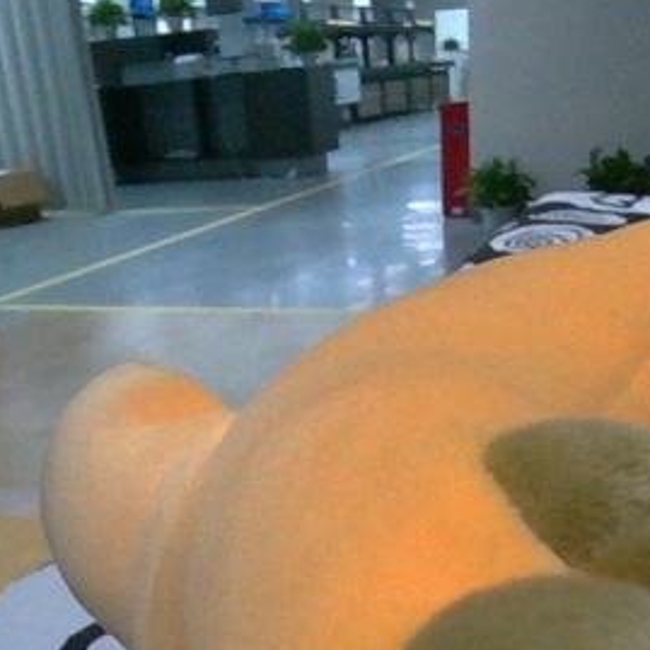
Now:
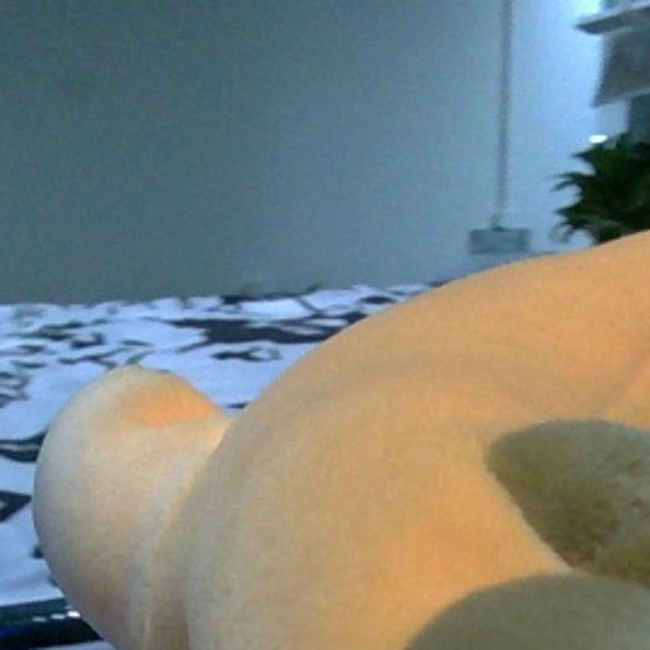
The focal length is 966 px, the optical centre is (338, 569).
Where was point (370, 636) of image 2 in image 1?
moved
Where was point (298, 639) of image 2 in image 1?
moved
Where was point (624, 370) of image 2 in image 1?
moved
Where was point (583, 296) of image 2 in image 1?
moved
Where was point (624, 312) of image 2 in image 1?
moved
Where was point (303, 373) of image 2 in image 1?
moved
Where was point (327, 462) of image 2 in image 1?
moved
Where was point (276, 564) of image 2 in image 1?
moved
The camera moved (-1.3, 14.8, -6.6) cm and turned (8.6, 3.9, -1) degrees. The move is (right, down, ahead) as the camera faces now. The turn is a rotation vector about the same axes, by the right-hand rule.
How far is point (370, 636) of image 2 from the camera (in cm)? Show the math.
Same point in image 1: it moved, so can't triangulate
Depth by eye: about 6.2 cm
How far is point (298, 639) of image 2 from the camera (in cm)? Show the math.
Same point in image 1: it moved, so can't triangulate
Depth by eye: about 6.5 cm
